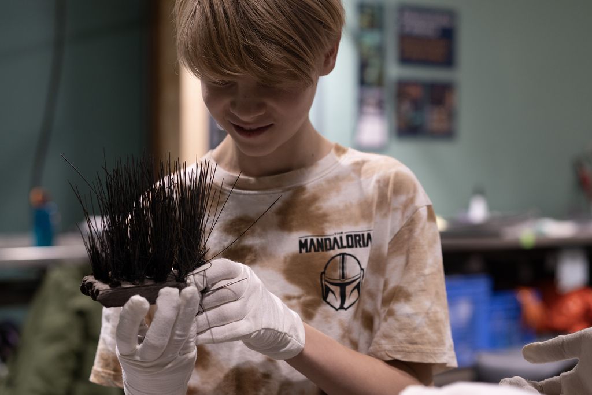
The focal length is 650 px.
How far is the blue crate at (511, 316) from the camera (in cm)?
304.1
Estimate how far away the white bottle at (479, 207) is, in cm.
342.4
